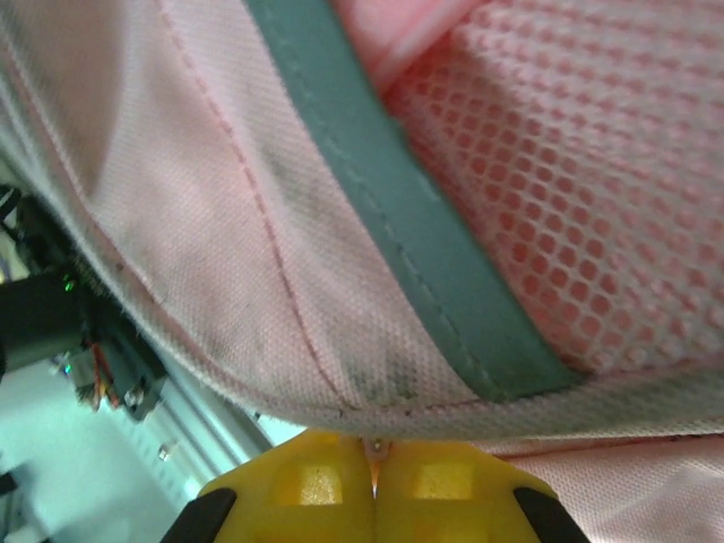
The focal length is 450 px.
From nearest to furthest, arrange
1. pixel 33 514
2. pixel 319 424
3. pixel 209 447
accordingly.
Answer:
pixel 319 424, pixel 209 447, pixel 33 514

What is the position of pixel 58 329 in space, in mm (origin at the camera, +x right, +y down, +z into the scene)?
(-218, 38, 318)

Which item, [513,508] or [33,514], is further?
[33,514]

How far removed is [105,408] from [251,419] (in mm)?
204

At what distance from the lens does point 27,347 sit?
30.2 cm

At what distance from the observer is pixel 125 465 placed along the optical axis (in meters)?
0.400

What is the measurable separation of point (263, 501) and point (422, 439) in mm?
28

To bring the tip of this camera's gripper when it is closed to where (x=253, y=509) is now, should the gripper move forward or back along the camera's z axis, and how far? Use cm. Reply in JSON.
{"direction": "back", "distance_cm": 3.4}

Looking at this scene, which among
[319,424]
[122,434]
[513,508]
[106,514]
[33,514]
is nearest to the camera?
[513,508]

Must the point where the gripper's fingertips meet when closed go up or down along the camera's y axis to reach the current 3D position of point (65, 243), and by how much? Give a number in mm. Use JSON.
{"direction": "up", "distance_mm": 60}

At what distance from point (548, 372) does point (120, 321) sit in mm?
323

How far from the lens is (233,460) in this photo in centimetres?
29.0

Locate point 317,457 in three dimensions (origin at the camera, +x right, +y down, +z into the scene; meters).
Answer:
(-0.007, 0.030, 0.073)

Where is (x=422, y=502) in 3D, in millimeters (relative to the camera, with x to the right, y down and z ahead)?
(8, 31, 61)

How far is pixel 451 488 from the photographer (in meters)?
0.066

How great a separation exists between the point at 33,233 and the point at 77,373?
0.390ft

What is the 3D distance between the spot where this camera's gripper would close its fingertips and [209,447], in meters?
0.246

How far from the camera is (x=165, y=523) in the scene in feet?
1.259

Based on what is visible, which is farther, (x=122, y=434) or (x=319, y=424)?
(x=122, y=434)

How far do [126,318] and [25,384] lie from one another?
298 millimetres

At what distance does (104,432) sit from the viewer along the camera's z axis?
406 mm

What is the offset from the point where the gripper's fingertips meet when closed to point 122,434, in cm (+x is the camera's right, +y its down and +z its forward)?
(-20.9, 10.3, 29.1)

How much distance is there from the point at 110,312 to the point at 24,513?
57.1 cm

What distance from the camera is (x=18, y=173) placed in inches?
14.17

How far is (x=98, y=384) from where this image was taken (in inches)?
13.95

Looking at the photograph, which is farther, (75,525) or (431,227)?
(75,525)

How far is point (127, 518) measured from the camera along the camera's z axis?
43.4 cm
